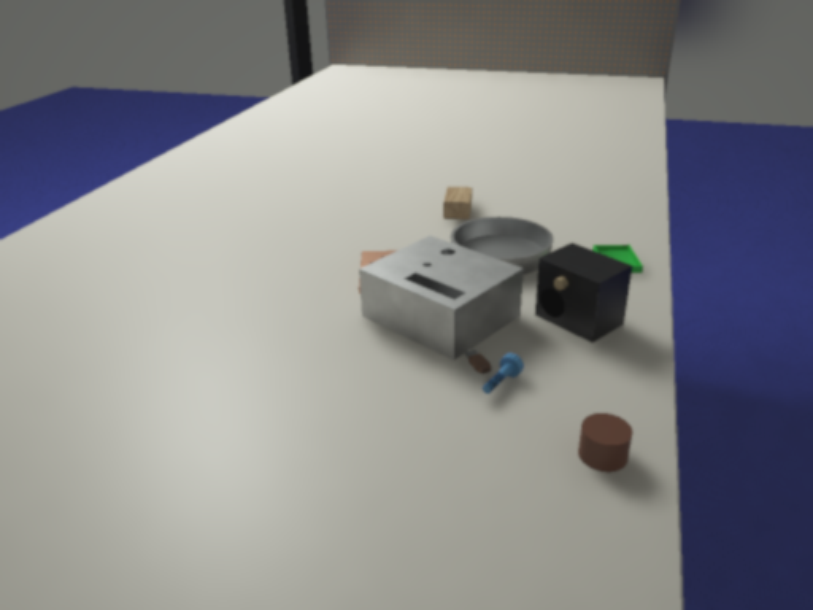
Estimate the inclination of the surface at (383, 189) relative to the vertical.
90°.
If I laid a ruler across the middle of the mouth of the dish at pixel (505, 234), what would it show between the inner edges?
13 cm.
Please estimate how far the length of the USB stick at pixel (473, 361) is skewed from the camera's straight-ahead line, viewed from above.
22°.
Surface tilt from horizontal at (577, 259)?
0°.
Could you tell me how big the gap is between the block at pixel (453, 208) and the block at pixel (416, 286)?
20 cm.
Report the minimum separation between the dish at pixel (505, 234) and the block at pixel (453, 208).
6 cm.
